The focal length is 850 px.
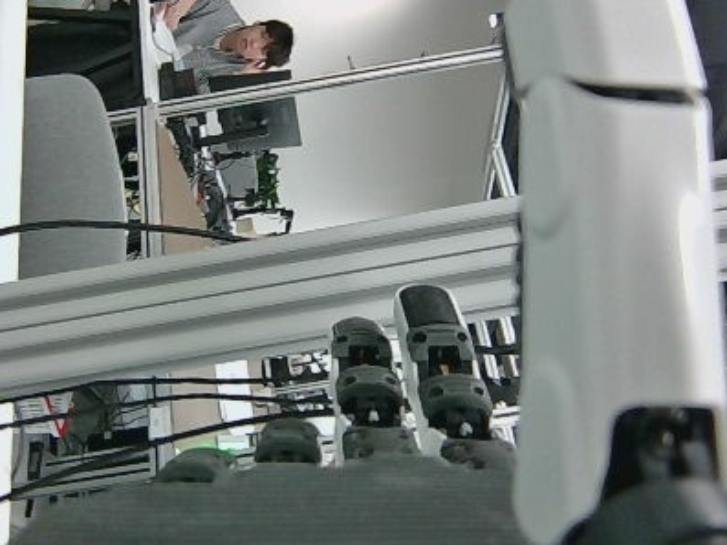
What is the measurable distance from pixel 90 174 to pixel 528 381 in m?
1.463

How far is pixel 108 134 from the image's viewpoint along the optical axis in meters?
1.480

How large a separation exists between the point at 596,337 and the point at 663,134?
18mm

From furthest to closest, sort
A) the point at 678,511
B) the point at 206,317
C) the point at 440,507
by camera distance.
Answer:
the point at 206,317, the point at 440,507, the point at 678,511

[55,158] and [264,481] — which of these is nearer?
[264,481]

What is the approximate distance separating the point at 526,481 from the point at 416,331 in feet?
0.532

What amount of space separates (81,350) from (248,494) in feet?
1.259

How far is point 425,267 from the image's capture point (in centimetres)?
44.8

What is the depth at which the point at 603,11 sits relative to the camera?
0.076 m

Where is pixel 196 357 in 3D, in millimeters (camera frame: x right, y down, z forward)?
(-90, 46, 456)

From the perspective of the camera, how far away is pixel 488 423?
213mm

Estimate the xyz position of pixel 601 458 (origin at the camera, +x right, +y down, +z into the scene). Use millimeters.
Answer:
(18, 14, 69)

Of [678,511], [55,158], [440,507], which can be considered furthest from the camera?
[55,158]

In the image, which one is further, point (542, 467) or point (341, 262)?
point (341, 262)

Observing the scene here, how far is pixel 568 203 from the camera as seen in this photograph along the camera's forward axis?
0.073 metres

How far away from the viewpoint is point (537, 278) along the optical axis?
0.254 ft

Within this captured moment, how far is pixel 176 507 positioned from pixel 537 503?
3.8cm

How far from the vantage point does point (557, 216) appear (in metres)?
0.074

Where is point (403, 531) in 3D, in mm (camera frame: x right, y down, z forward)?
(4, 26, 86)

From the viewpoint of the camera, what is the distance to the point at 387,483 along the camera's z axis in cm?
9.7

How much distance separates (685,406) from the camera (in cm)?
6.8

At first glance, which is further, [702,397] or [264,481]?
[264,481]

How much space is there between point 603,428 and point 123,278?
1.384 ft
